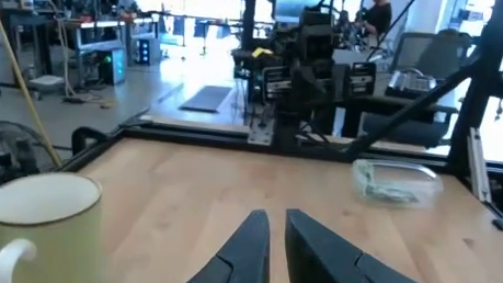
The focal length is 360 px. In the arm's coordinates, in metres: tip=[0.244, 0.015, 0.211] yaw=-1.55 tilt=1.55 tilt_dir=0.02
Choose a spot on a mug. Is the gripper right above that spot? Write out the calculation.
Mug: pixel (42, 210)
Going straight down, the gripper lands: below the image
Gap right in the image ≈ -0.189 m
Gap up in the image ≈ 0.199 m
Image right, in the arm's axes = (cos(yaw), sin(yaw)) = (cos(-1.55), sin(-1.55)) = (0.021, -1.000)
Image up, in the arm's axes = (-sin(yaw), cos(yaw)) = (1.000, 0.021)
Move = gap right × image right + gap up × image up = -0.189 × (0.021, -1.000) + 0.199 × (1.000, 0.021) = (0.195, 0.193) m
Goal = tip + move = (0.244, 0.015) + (0.195, 0.193) = (0.439, 0.208) m
Length of the move = √(0.195² + 0.193²) = 0.274 m
Lined up (within 0.02 m)? 0.274 ≥ 0.02, so no
